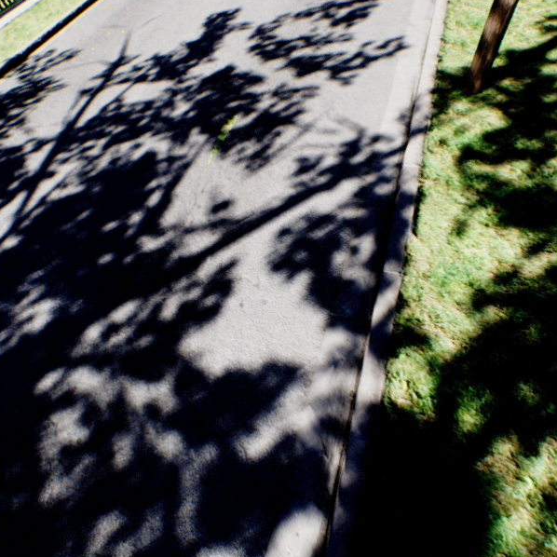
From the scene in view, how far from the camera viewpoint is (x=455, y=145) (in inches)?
127

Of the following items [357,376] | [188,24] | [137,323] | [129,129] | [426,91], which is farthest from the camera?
[188,24]

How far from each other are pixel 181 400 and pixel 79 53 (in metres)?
8.11

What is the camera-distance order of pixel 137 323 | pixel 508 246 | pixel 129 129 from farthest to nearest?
pixel 129 129
pixel 137 323
pixel 508 246

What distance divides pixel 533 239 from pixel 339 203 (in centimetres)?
173

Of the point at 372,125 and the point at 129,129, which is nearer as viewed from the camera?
the point at 372,125

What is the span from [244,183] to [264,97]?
1.79m

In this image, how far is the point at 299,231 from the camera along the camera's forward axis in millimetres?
3153

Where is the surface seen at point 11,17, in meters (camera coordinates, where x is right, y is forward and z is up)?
(-7.66, 8.50, 7.50)

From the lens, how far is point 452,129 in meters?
3.37

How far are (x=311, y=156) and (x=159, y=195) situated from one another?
198cm

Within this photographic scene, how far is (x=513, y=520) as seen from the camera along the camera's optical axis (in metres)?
1.73

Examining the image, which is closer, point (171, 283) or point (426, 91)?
point (171, 283)

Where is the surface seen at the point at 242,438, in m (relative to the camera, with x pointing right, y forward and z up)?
(-0.27, 2.27, -1.22)

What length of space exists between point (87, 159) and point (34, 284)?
83.7 inches

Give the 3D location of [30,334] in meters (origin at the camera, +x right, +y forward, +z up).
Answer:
(-2.55, 3.04, -0.58)

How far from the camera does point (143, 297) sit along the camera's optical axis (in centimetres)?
305

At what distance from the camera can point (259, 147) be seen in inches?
155

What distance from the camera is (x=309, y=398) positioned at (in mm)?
2336

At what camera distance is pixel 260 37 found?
5.47 meters

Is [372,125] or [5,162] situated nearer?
[372,125]

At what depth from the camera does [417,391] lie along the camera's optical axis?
6.99ft

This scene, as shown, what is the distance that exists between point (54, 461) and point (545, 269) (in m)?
4.25
